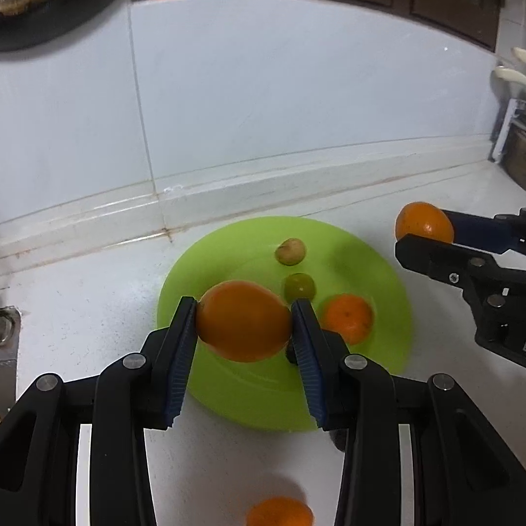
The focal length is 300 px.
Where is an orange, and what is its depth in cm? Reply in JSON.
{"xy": [243, 320], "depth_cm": 10.4}
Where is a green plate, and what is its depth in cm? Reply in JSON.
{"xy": [260, 394], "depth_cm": 18.8}
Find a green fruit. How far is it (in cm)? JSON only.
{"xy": [298, 286], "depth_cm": 24.6}
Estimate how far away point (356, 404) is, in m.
0.065
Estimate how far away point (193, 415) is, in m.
0.187
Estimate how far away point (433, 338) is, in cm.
22.4
